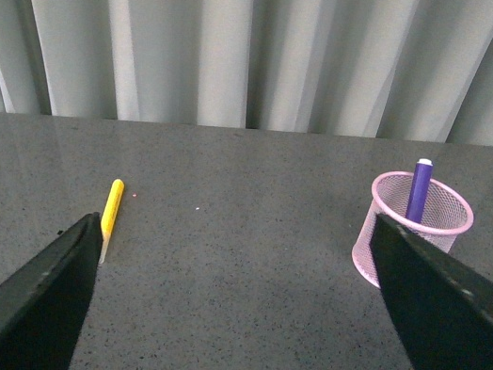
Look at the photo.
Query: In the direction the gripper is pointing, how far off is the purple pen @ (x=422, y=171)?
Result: about 23.8 cm
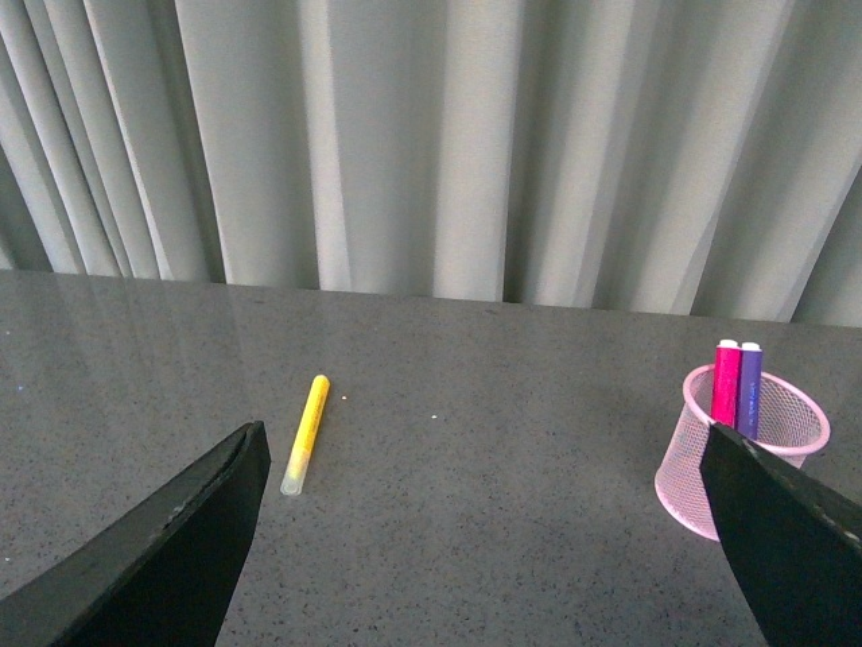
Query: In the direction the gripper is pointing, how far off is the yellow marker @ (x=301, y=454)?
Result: about 24.5 cm
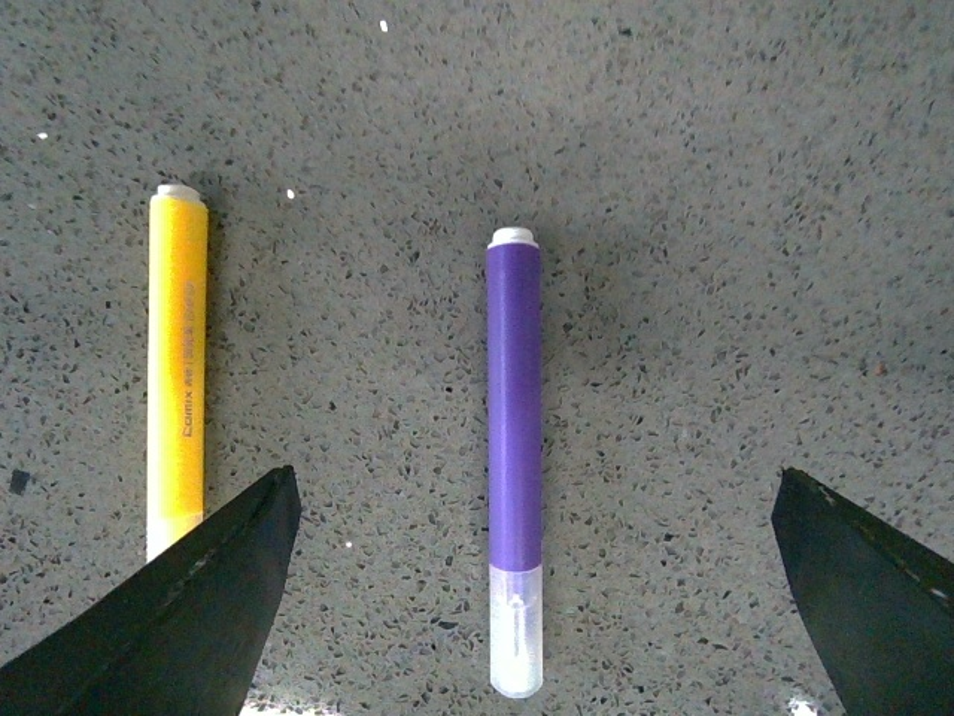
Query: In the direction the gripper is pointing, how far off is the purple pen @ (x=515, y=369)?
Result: about 7.0 cm
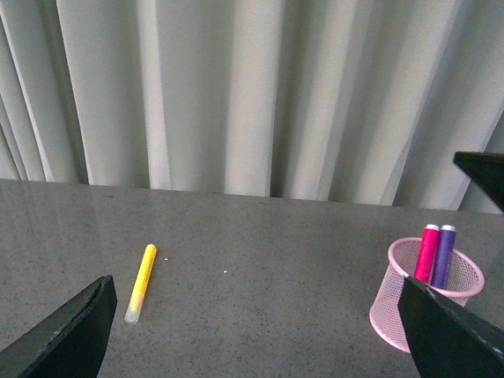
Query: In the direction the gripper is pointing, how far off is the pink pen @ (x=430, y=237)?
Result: about 20.4 cm
